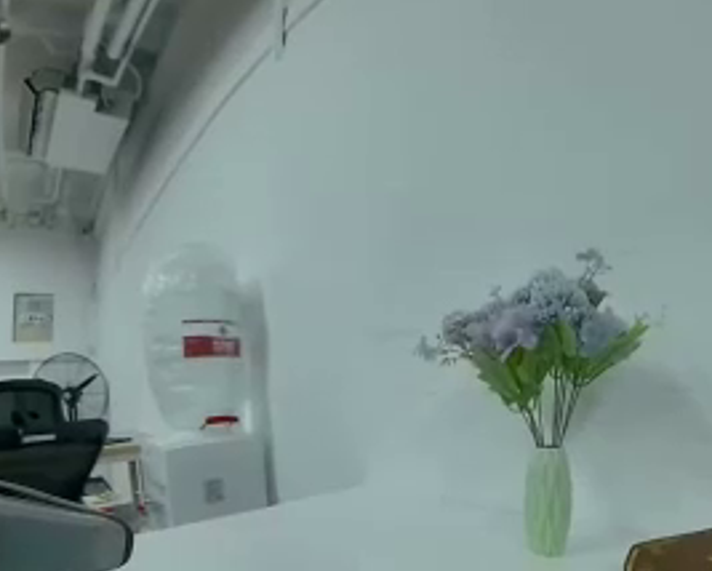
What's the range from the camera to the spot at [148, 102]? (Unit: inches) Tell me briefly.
125.4 inches from the camera.
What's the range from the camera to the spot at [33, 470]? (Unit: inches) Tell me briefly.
36.4 inches from the camera.
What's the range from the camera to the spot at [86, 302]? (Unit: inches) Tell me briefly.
186.5 inches from the camera.
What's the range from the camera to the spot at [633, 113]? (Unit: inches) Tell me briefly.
20.2 inches from the camera.
